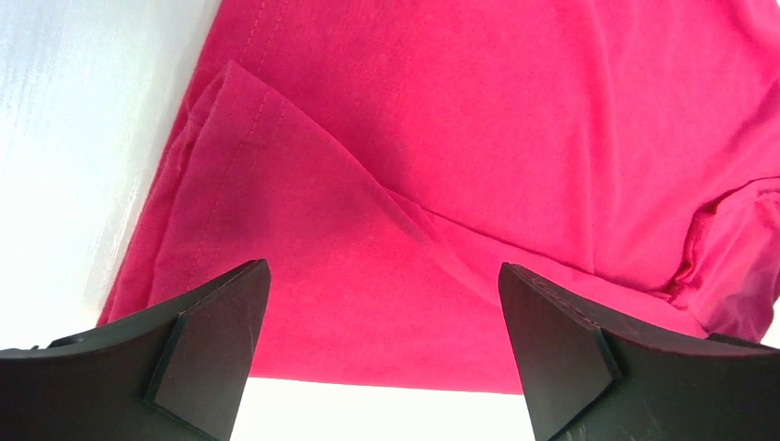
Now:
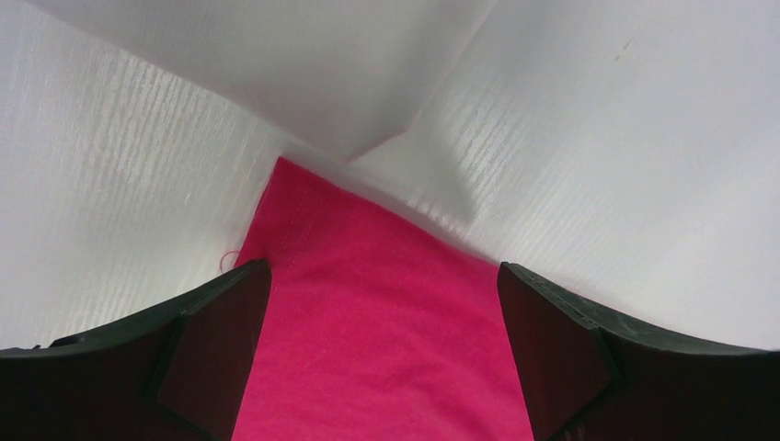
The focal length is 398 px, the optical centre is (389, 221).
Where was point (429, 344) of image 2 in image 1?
[392, 242]
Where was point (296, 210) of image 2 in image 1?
[230, 84]
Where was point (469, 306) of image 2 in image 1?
[423, 190]
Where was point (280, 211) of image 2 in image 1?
[211, 86]
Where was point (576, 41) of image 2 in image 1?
out of view
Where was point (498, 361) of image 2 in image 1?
[460, 253]
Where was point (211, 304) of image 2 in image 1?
on the gripper
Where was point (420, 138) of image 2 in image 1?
out of view
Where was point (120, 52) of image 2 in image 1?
out of view
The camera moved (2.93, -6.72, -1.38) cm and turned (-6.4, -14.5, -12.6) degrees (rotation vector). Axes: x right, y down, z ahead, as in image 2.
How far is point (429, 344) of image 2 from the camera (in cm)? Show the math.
Match in image 1: (392, 242)
Lens distortion: small
Without the rotation = (392, 242) rotated by (6.4, 14.5, 12.6) degrees = (495, 209)
Shift in y = 209 - 344 = -135 px
Pixels from centre = 209 - 221 = -12 px
Depth = (focal length × move down - pixels from centre × move ahead) / shift = (398 × (-6.72) - (-12) × (-1.38)) / (-135) = (-2674.56 - 16.56) / (-135) = -2691.12 / (-135) = 19.9 cm
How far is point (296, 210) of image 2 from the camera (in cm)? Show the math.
Match in image 1: (230, 84)
Lens distortion: small
Without the rotation = (230, 84) rotated by (6.4, 14.5, 12.6) degrees = (370, 21)
Shift in y = 21 - 210 = -189 px
Pixels from centre = 21 - 221 = -200 px
Depth = (focal length × move down - pixels from centre × move ahead) / shift = (398 × (-6.72) - (-200) × (-1.38)) / (-189) = (-2674.56 - 276) / (-189) = -2950.56 / (-189) = 15.6 cm
